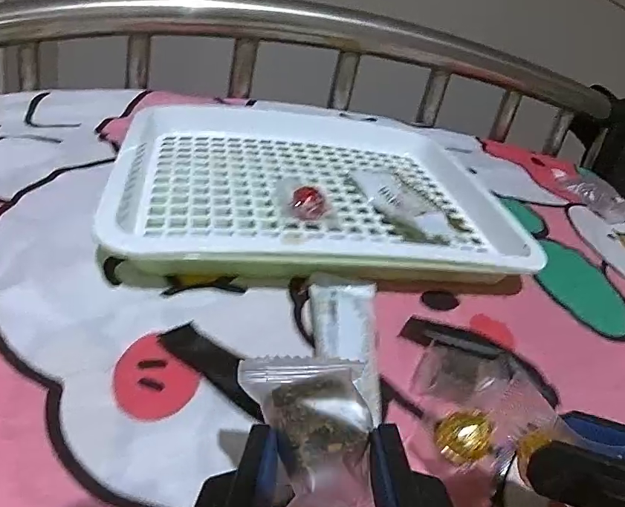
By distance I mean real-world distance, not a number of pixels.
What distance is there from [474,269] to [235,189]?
0.187 meters

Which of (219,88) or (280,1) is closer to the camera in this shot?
(280,1)

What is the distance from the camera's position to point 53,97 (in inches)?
18.24

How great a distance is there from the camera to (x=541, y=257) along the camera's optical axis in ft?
1.050

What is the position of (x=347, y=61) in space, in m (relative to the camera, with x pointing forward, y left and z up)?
(0.578, -0.045, 0.260)

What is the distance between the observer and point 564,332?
306 mm

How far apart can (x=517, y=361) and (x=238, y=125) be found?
13.28 inches

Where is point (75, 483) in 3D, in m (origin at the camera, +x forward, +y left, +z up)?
(0.152, 0.099, -0.091)

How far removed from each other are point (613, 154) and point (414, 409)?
0.790 metres

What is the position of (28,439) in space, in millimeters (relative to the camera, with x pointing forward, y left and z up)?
(162, 127, -77)

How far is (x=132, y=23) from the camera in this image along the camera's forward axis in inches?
18.36

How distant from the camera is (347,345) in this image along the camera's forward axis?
0.778ft

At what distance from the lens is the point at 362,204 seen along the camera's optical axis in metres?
0.373

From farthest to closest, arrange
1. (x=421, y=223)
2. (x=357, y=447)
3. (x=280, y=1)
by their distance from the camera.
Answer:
(x=280, y=1), (x=421, y=223), (x=357, y=447)

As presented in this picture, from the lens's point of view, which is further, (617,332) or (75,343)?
(617,332)

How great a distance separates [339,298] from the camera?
26.6 cm

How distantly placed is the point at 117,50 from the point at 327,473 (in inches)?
64.02

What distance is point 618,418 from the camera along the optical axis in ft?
0.796

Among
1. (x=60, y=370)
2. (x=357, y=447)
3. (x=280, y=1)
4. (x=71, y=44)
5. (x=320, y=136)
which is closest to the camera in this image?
(x=357, y=447)

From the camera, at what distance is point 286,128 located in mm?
456

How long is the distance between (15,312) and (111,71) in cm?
147.9

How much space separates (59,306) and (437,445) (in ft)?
0.703

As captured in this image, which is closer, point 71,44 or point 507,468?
point 507,468
